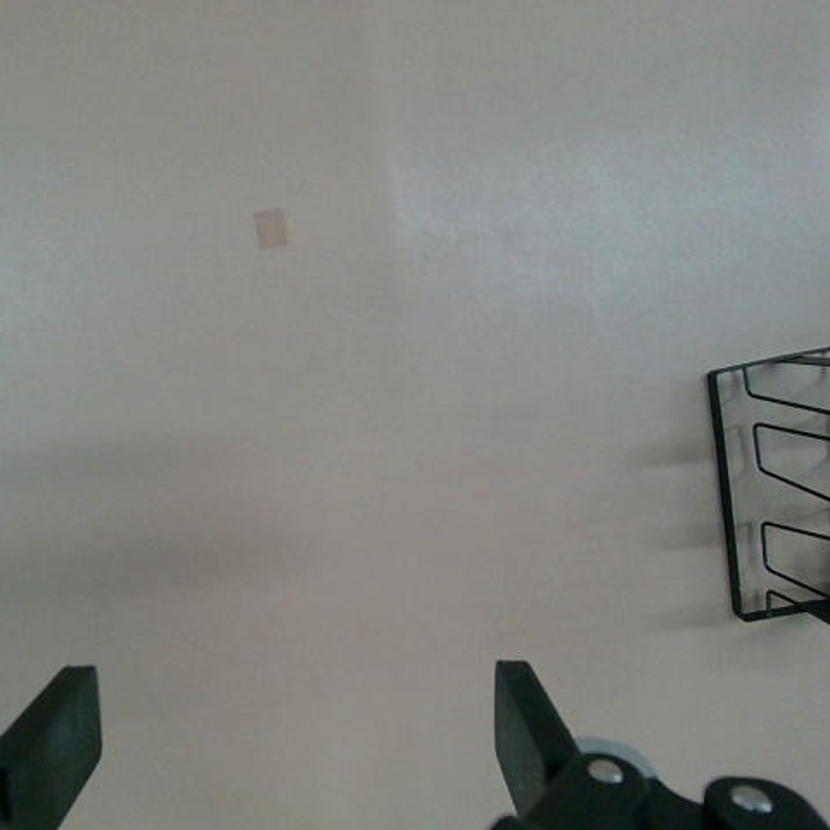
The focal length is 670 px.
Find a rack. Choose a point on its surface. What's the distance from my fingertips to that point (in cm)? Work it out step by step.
Where the fingertips would meet: pixel (300, 675), depth ≈ 16.4 cm
Rack: pixel (799, 419), depth ≈ 56.8 cm
Forward = object depth - fingertip depth = 56.8 - 16.4 = 40.4 cm
Right of the fingertips ≈ 40.1 cm
Down from the fingertips ≈ -6.5 cm
Distance = sqrt(forward^2 + right^2 + down^2) = sqrt(40.4^2 + 40.1^2 + (-6.5)^2) = 57.3 cm
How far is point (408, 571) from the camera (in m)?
0.58
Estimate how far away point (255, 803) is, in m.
0.61
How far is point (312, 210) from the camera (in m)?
0.54
